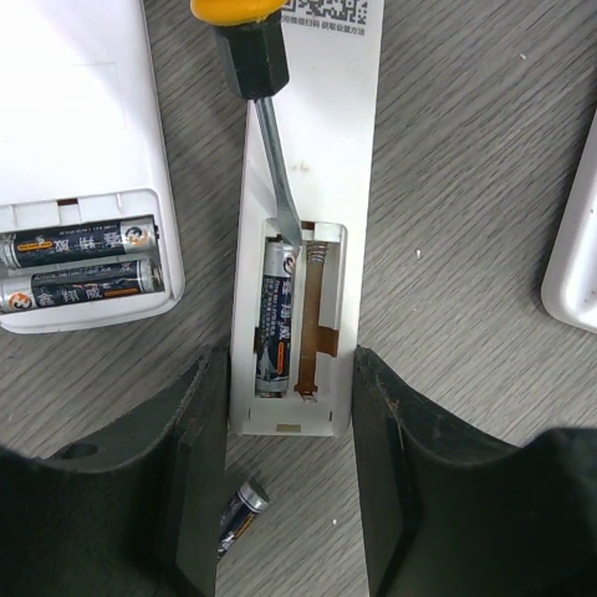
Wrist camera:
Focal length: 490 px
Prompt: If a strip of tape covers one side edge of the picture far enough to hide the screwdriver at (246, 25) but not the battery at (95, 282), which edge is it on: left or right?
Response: right

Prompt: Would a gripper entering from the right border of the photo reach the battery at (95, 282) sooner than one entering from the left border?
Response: no

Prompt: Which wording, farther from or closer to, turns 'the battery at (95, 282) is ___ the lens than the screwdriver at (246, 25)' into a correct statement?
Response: farther from

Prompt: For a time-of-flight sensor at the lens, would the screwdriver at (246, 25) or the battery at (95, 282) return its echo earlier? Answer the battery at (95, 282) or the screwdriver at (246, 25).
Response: the screwdriver

